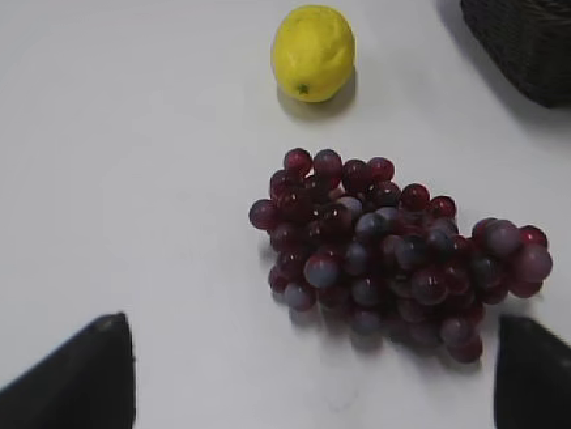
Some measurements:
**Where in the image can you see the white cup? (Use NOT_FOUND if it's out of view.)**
NOT_FOUND

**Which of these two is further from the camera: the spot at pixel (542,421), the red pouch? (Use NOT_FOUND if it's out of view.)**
NOT_FOUND

**How far off is the spot at pixel (48,118) from whoever took this picture (cm)? Roughly is fine.**
50

**Which has the larger distance to the camera, the spot at pixel (558,407) or the spot at pixel (503,0)?**
spot at pixel (503,0)

**The lemon located at (314,54) and the spot at pixel (261,149): distance (cm)? Roughly is fine. (Use NOT_FOUND if it's out of view.)**
8

